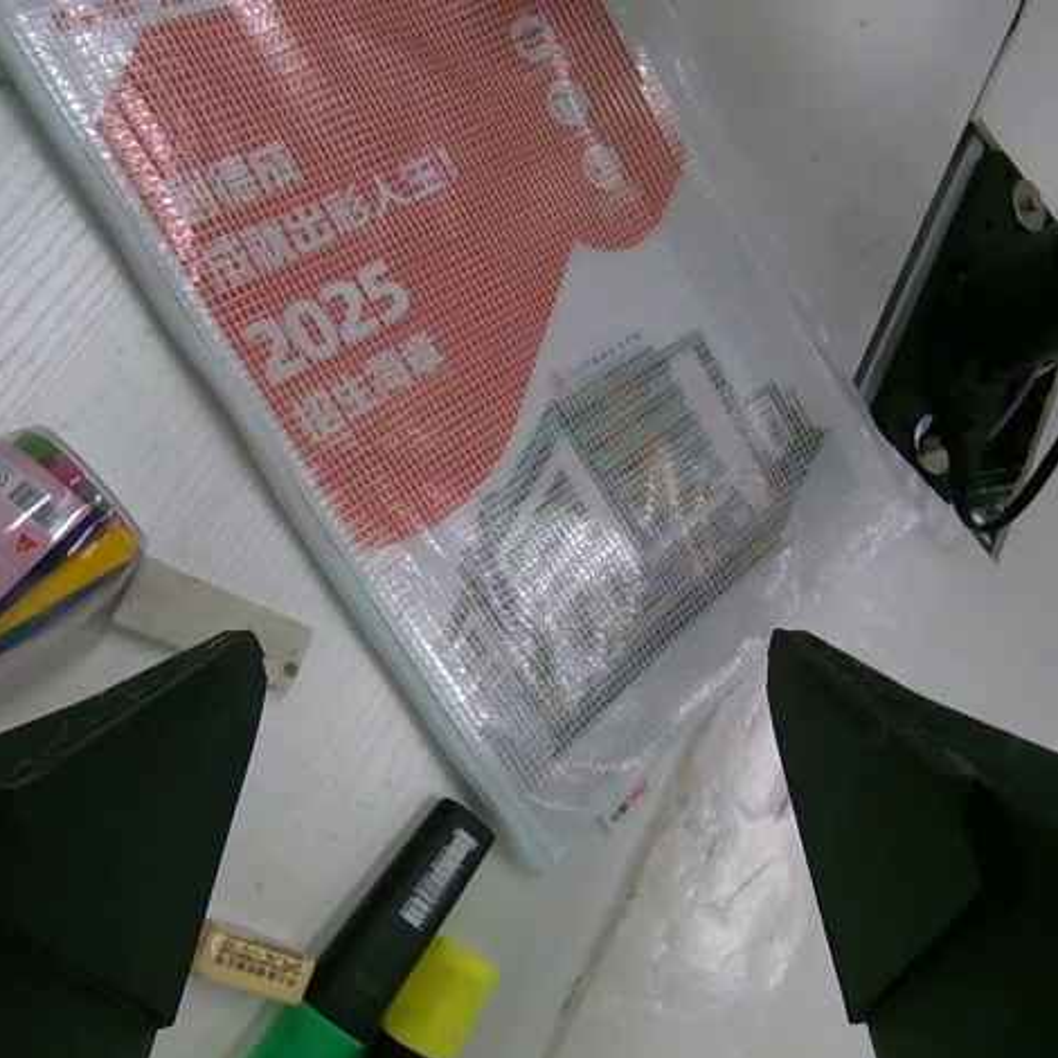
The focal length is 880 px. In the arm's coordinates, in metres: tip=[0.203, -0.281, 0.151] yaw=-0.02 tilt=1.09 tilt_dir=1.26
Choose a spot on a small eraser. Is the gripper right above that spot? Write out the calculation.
Small eraser: pixel (178, 608)
Where the gripper would land: (307, 656)
Error right in the image ≈ -0.037 m
Error up in the image ≈ 0.014 m
Image right, in the arm's axes = (cos(yaw), sin(yaw)) = (cos(-0.02), sin(-0.02)) = (1.000, -0.020)
Image up, in the arm's axes = (-sin(yaw), cos(yaw)) = (0.020, 1.000)
Move = error right · image right + error up · image up = -0.037 · (1.000, -0.020) + 0.014 · (0.020, 1.000) = (-0.037, 0.015) m
New position = tip + move = (0.203, -0.281) + (-0.037, 0.015) = (0.166, -0.266) m
Distance to move = √((-0.037)² + 0.015²) = 0.040 m
Lined up (within 0.02 m)? 0.040 ≥ 0.02, so no
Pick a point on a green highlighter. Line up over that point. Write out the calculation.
Green highlighter: pixel (318, 1041)
Where the gripper would land: (307, 656)
Error right in the image ≈ 0.005 m
Error up in the image ≈ -0.111 m
Image right, in the arm's axes = (cos(yaw), sin(yaw)) = (cos(-0.02), sin(-0.02)) = (1.000, -0.020)
Image up, in the arm's axes = (-sin(yaw), cos(yaw)) = (0.020, 1.000)
Move = error right · image right + error up · image up = 0.005 · (1.000, -0.020) + (-0.111) · (0.020, 1.000) = (0.003, -0.111) m
New position = tip + move = (0.203, -0.281) + (0.003, -0.111) = (0.206, -0.392) m
Distance to move = √(0.003² + (-0.111)²) = 0.111 m
Lined up already (within 0.02 m)? 0.111 ≥ 0.02, so no
